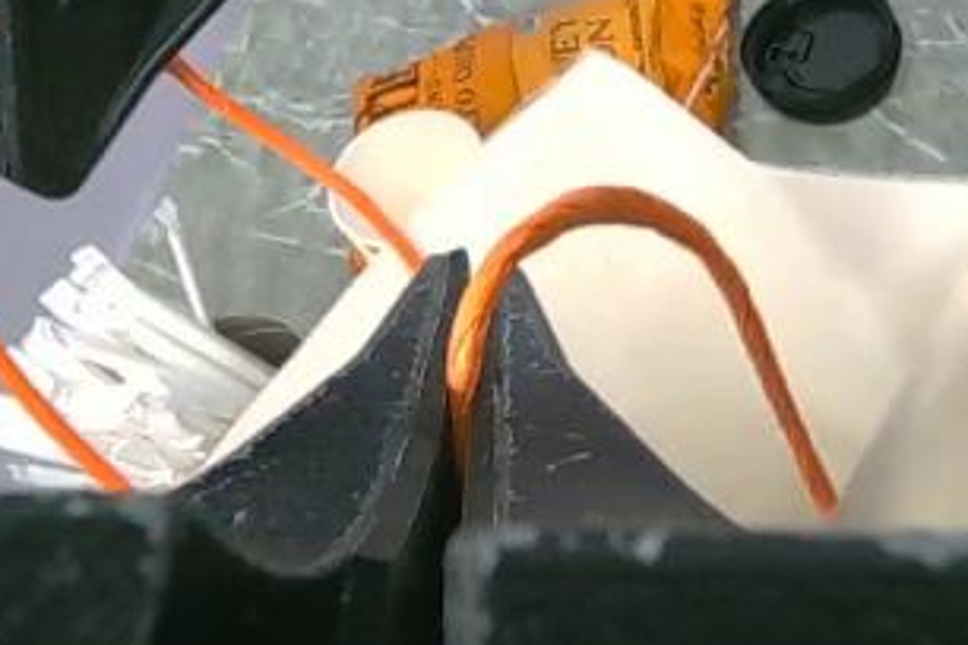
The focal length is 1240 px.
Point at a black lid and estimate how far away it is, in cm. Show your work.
Pixel: (820, 49)
Endpoints: (741, 49), (899, 49)
Span in pixels = 899 - 741 = 158 px
Real span ~ 9.4 cm
Depth = focal length * real span / span in pixels = 1240 * 9.4 / 158 = 73.8 cm
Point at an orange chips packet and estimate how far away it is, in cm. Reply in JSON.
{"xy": [672, 23], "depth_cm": 80.7}
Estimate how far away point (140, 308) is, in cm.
57.8
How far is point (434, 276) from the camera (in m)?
0.14
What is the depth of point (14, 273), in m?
0.82
